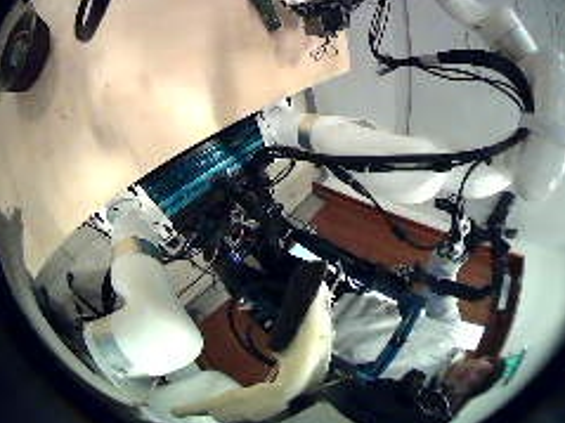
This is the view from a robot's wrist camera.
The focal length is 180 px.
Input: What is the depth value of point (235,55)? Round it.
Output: 27 centimetres from the camera.
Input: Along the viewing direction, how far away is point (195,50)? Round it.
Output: Looks like 22 centimetres.
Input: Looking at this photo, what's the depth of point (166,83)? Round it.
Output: The depth is 23 centimetres.
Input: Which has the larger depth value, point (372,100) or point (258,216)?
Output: It's point (372,100).
